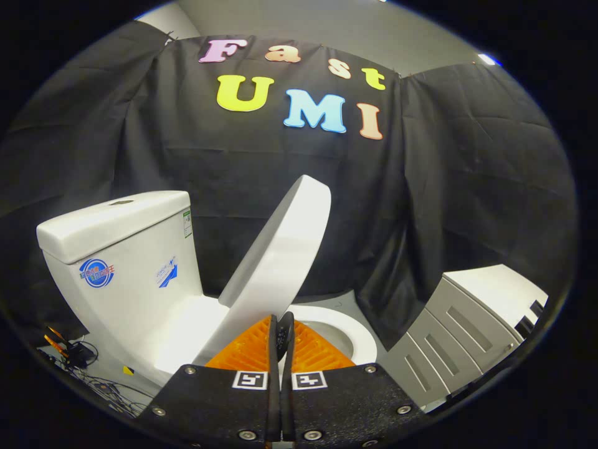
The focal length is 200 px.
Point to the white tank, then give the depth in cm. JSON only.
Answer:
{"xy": [129, 262], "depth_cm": 18.6}

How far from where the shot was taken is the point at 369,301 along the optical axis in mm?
1106

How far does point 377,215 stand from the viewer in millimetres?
1187

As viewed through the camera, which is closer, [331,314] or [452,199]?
[331,314]

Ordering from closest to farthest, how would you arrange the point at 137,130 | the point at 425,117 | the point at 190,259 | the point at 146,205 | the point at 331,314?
the point at 146,205, the point at 190,259, the point at 331,314, the point at 137,130, the point at 425,117

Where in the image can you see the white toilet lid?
(278,249)

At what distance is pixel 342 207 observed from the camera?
1.124m

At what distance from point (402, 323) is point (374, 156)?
3.724ft

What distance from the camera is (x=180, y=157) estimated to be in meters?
0.847

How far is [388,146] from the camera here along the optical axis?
112.3 cm

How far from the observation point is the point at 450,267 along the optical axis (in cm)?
79.8

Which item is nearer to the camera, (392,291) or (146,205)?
(146,205)

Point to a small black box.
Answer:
[79, 357]

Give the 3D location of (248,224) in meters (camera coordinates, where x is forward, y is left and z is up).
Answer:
(1.000, 0.254, 0.003)

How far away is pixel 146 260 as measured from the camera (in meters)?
0.224

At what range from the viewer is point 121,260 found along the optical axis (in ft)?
0.562

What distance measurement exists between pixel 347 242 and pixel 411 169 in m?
0.641

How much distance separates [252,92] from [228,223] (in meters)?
0.866

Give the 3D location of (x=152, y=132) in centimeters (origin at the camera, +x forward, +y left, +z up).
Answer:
(75.3, 74.6, 56.7)

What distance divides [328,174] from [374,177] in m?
0.304
